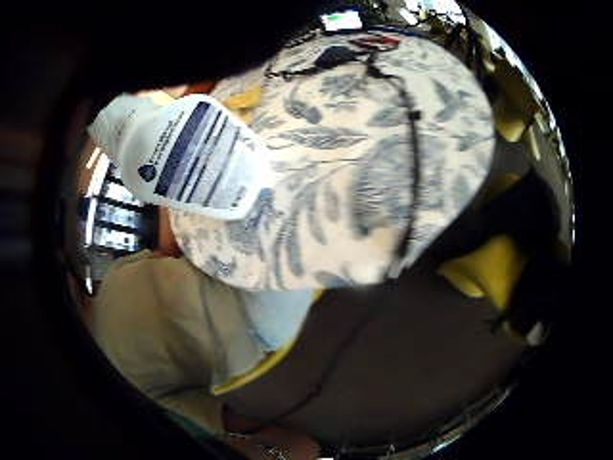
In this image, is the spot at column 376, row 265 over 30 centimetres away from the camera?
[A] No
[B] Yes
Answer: A
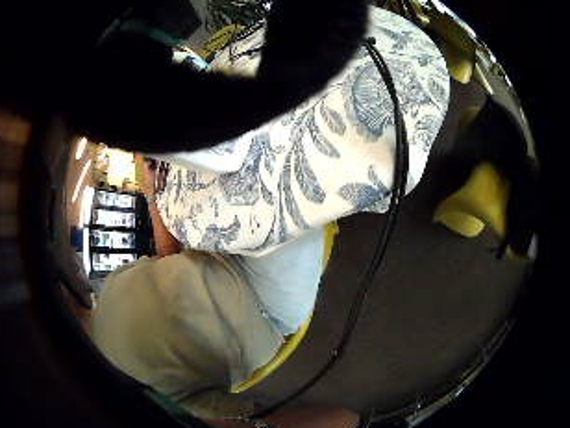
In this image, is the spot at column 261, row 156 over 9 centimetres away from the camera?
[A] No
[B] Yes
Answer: B
